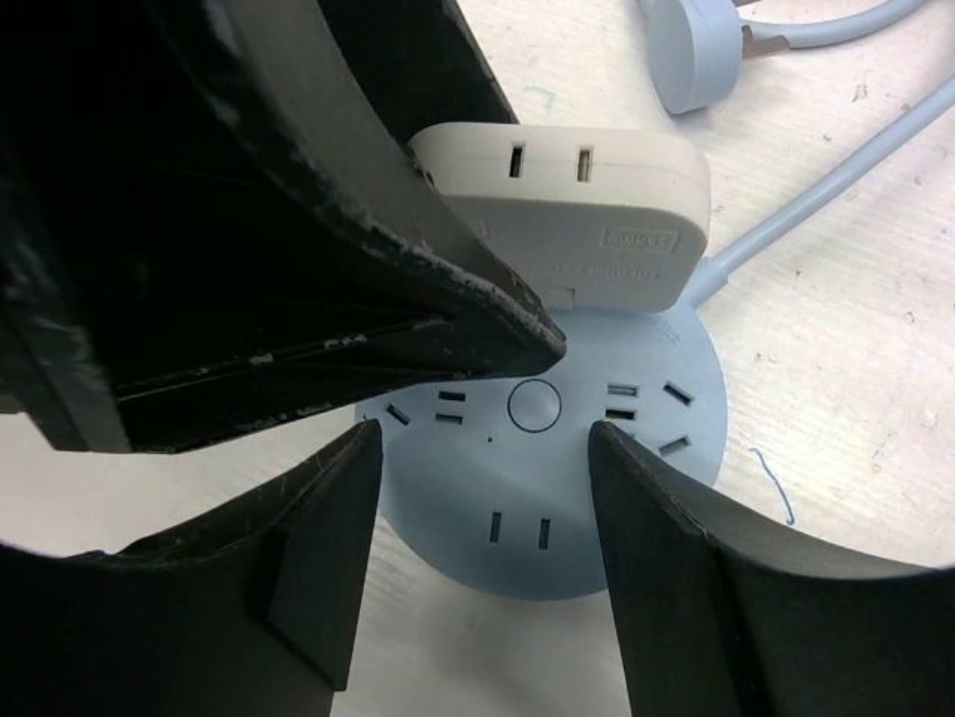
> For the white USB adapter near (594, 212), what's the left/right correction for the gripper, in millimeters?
Roughly 21 millimeters to the right for the white USB adapter near (594, 212).
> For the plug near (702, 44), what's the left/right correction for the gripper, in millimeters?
Roughly 63 millimeters to the right for the plug near (702, 44).
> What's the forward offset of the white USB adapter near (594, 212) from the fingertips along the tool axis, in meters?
0.009 meters more.
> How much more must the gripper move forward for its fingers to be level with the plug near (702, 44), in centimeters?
Approx. 9.9 centimeters.
